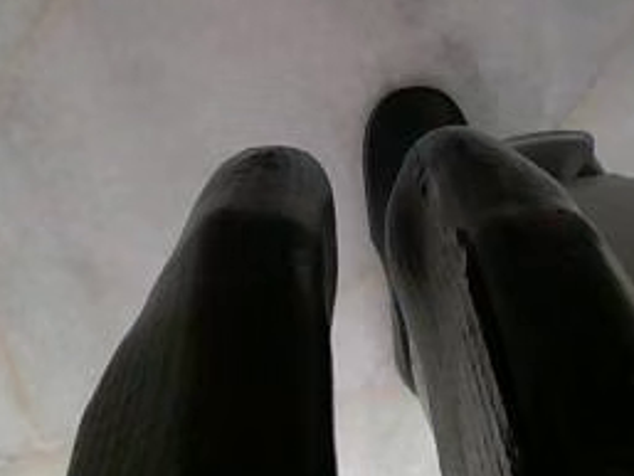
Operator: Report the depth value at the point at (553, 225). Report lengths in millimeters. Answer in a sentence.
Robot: The point at (553, 225) lies at roughly 76 millimeters from the camera.
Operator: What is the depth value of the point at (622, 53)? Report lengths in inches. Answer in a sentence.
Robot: Seen from the camera, the point at (622, 53) lies at a depth of 25.0 inches.
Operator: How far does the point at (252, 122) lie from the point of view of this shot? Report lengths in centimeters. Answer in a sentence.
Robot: From the viewpoint of this photo, the point at (252, 122) is 64.5 centimeters away.
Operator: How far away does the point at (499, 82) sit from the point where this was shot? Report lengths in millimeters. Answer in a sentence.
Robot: The camera is separated from the point at (499, 82) by 638 millimeters.
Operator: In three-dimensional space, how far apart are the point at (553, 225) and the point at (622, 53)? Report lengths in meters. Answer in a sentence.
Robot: A string stretched from the point at (553, 225) to the point at (622, 53) would measure 0.597 meters.
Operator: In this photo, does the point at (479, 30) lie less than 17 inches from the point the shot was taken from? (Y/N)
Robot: N
